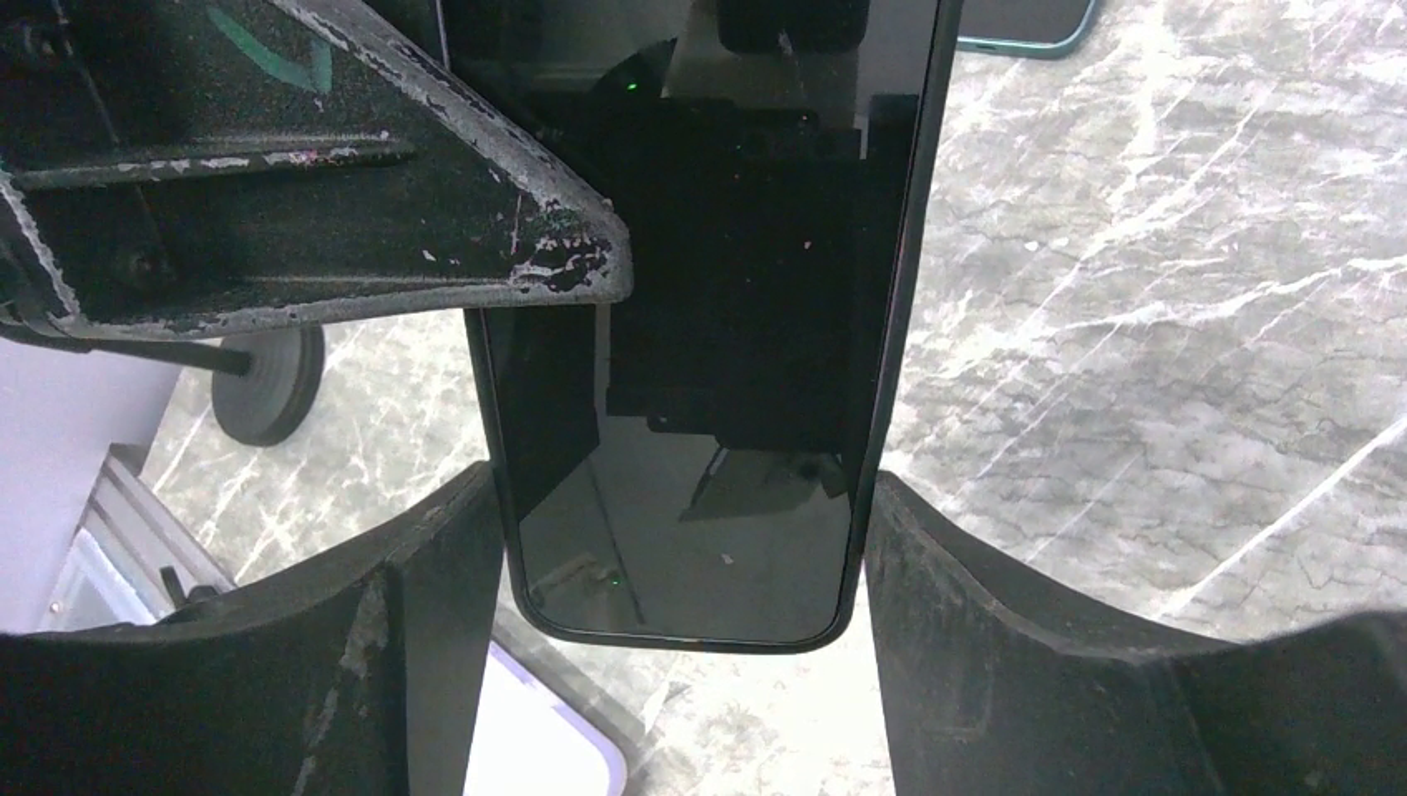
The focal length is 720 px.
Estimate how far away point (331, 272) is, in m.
0.11
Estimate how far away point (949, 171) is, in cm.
30.4
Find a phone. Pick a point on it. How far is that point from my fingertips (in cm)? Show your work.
Where the fingertips would meet: pixel (688, 485), depth ≈ 14.9 cm
Phone: pixel (686, 405), depth ≈ 12.9 cm
Ahead = object depth - fingertip depth = 12.9 - 14.9 = -2.0 cm
Right of the fingertips ≈ 0.0 cm
Down from the fingertips ≈ -1.7 cm
Straight-line distance = √(ahead² + right² + down²) = √((-2.0)² + 0.0² + (-1.7)²) = 2.6 cm
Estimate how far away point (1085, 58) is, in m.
0.28
